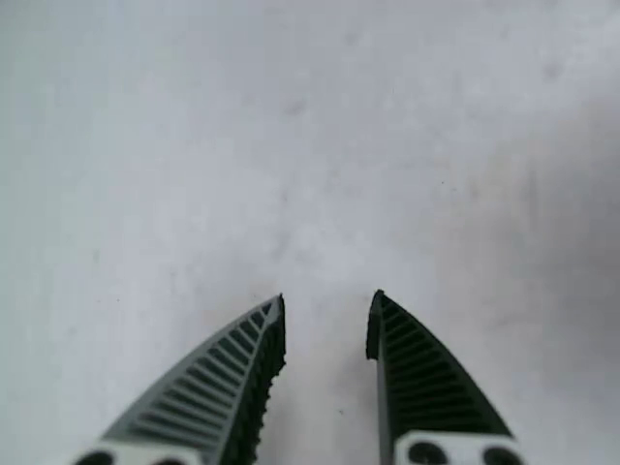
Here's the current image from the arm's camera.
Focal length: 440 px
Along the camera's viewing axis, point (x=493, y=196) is 133 millimetres out.
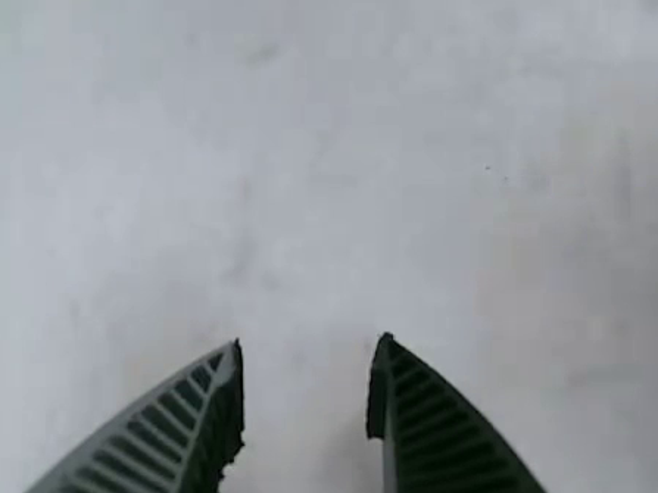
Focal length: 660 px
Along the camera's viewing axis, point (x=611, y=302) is 128 millimetres out.
